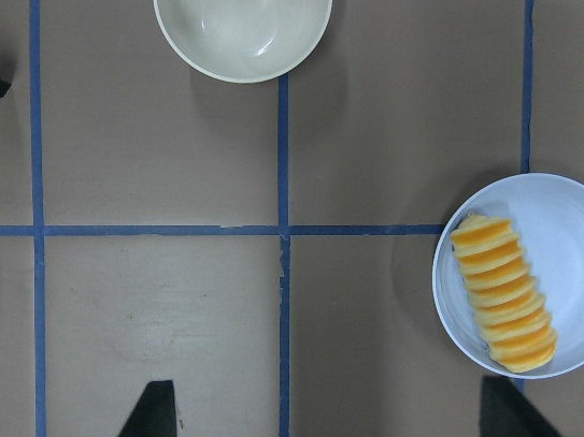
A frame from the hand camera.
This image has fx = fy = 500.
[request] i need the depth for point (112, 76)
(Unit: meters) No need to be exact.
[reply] Approximately 0.47 meters.
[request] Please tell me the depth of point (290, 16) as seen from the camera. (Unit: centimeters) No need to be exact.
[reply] Approximately 47 centimeters.
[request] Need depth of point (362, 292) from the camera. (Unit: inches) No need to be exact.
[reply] Its depth is about 20 inches.
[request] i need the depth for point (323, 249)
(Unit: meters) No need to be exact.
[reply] It's about 0.49 meters away.
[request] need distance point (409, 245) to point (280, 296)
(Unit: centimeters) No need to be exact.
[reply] Just about 14 centimeters.
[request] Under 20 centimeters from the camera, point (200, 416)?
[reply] No
